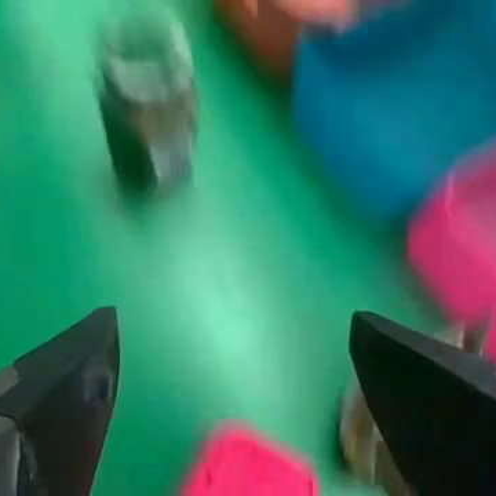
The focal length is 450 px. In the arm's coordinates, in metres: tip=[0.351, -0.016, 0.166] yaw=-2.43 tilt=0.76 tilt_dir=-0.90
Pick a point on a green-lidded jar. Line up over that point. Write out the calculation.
Green-lidded jar: at (146, 68)
Where the gripper would land: (207, 392)
Offset right in the picture ≈ -0.032 m
Offset up in the picture ≈ 0.132 m
Picture right, in the arm's axes = (cos(yaw), sin(yaw)) = (cos(-2.43), sin(-2.43)) = (-0.757, -0.653)
Picture up, in the arm's axes = (-sin(yaw), cos(yaw)) = (0.653, -0.757)
Move = offset right × picture right + offset up × picture up = -0.032 × (-0.757, -0.653) + 0.132 × (0.653, -0.757) = (0.110, -0.079) m
New position = tip + move = (0.351, -0.016) + (0.110, -0.079) = (0.461, -0.095) m
Distance to move = √(0.110² + (-0.079)²) = 0.135 m
Lined up before moving (within 0.02 m)? 0.135 ≥ 0.02, so no
